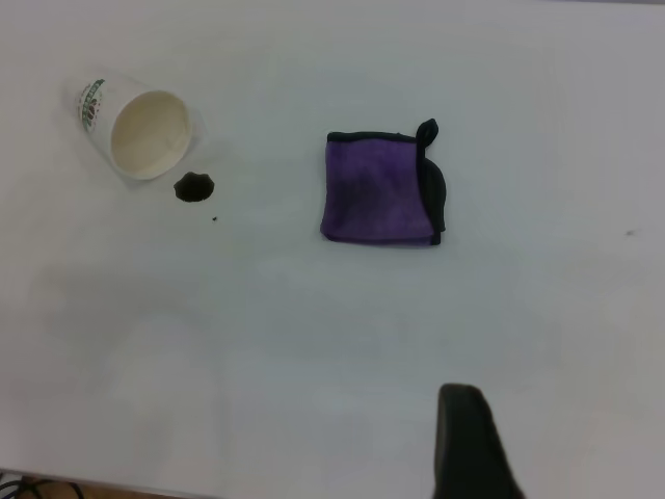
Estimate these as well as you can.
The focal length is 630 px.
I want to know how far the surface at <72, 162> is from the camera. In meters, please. 0.638 meters or so.
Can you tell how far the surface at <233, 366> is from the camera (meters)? I'd say 0.513 meters.
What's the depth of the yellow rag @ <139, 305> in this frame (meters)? I'd need a view that shows the yellow rag, and this one doesn't.
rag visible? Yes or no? Yes
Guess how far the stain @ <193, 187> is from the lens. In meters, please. 0.610 meters, roughly.
